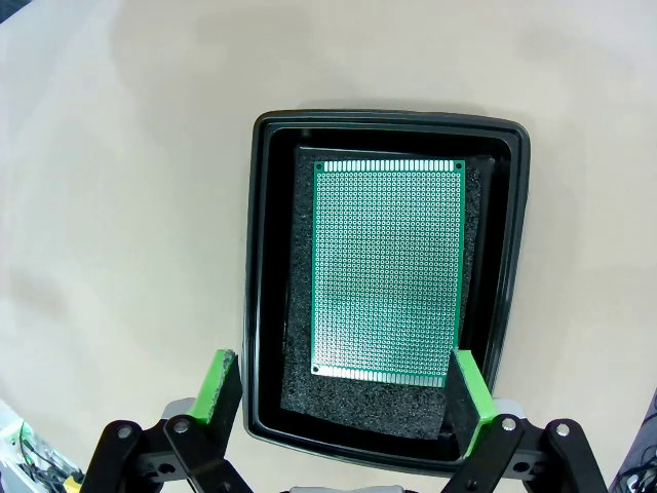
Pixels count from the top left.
Question: Estimate how far from the lens the PCB seen at x=388, y=269 is. Use a full sentence.
Answer: The PCB seen at x=388, y=269 sits 19 cm from the camera.

Question: How far is point x=508, y=414 from me, looking through this camera? Use a full sentence.
Answer: Point x=508, y=414 lies at roughly 9 cm from the camera.

Question: Report the depth value at the shallow black tray seen at x=257, y=309. Use a full sentence.
Answer: Looking through the camera, the shallow black tray seen at x=257, y=309 is about 20 cm away.

Question: What's the depth of point x=34, y=326 in this frame? Use a full sentence.
Answer: The depth of point x=34, y=326 is 32 cm.

Question: Tell me the distance from the viewpoint to point x=302, y=125. Use a full sentence.
Answer: In this image, the depth of point x=302, y=125 is roughly 18 cm.

Question: Estimate the depth separation of point x=546, y=328 relative to point x=214, y=478. Use a full sentence.
Answer: With point x=214, y=478 set to zero depth, point x=546, y=328 sits at 11 cm.

Question: how far apart the PCB seen at x=388, y=269 and the shallow black tray seen at x=257, y=309
Reply in plain English.
Answer: Straight-line distance, the PCB seen at x=388, y=269 to the shallow black tray seen at x=257, y=309: 7 cm.

Question: Under 8 cm from the camera, point x=252, y=296?
Answer: no

